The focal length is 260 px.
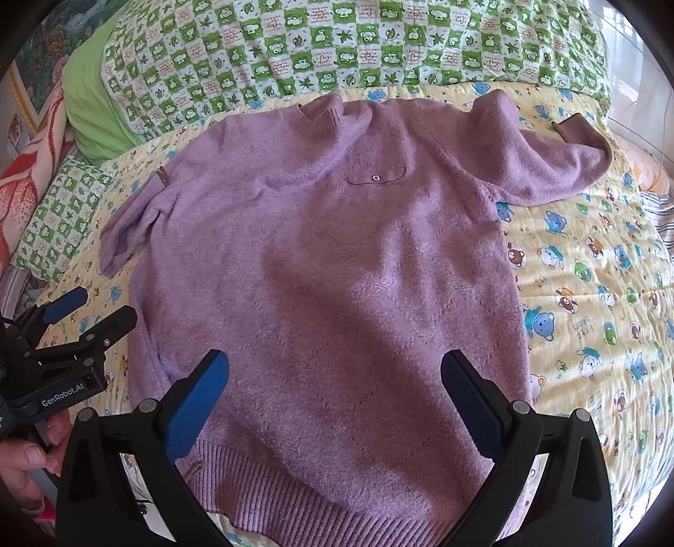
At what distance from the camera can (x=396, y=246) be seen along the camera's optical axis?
8.36 inches

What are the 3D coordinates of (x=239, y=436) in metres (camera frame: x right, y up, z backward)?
(-0.073, -0.120, -0.158)

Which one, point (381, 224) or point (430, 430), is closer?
point (430, 430)

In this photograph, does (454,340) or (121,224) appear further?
(121,224)

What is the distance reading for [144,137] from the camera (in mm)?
421

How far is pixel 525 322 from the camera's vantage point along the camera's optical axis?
166mm

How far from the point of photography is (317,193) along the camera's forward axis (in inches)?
10.22

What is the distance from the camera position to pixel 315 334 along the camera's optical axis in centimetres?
19.2

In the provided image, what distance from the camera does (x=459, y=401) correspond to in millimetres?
86

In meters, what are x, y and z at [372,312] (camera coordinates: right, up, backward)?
(0.026, -0.026, -0.189)

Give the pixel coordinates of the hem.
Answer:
(329, 492)

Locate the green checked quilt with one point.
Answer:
(337, 46)

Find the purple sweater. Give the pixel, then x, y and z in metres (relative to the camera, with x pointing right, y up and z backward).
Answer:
(329,270), at (-0.006, 0.006, -0.220)

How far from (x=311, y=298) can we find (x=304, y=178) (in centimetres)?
13.4

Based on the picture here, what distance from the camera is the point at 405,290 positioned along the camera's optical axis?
19.4cm

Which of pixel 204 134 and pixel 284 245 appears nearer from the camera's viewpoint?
pixel 284 245

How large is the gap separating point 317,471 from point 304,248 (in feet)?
0.612

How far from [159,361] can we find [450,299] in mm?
249

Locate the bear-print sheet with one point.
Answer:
(589, 295)

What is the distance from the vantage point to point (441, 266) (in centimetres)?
19.9

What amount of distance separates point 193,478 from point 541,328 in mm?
305
